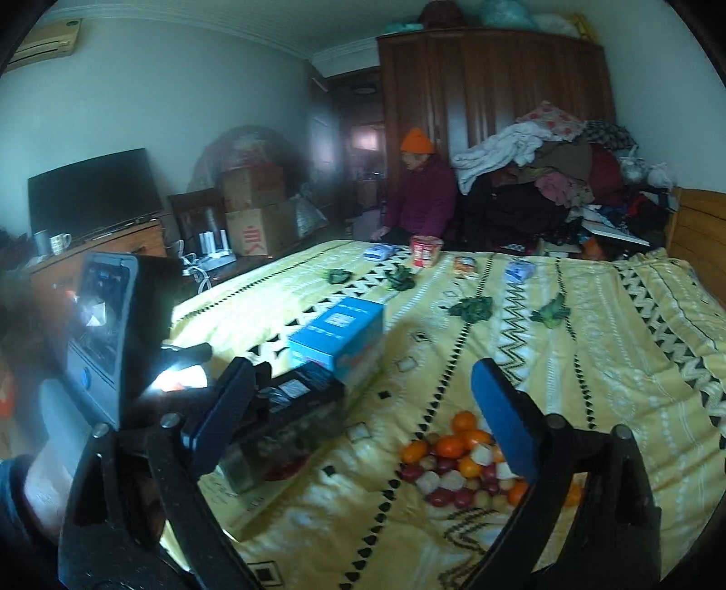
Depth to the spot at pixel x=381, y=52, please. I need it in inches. Roughly 66.3 in from the viewpoint.
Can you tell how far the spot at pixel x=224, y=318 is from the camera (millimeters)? Estimated at 727 mm.
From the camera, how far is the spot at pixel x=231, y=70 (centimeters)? Around 159.8 cm.
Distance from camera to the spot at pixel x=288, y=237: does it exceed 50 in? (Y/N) Y
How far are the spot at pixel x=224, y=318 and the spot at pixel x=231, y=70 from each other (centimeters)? Looks like 218.8 cm.
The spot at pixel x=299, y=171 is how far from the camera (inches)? 86.0 in.
